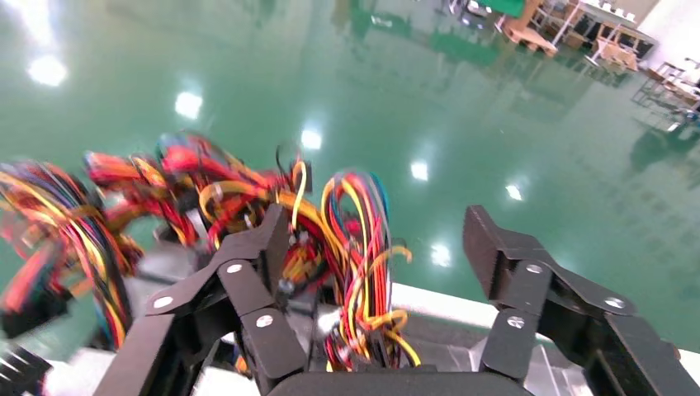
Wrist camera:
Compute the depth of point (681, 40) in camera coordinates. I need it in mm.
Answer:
3921 mm
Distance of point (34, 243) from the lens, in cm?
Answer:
24.2 cm
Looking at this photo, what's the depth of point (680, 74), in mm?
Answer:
3948 mm
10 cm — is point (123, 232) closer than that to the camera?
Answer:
no
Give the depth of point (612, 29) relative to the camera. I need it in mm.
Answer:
4102 mm
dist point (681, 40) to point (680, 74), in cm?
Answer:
37.0 cm
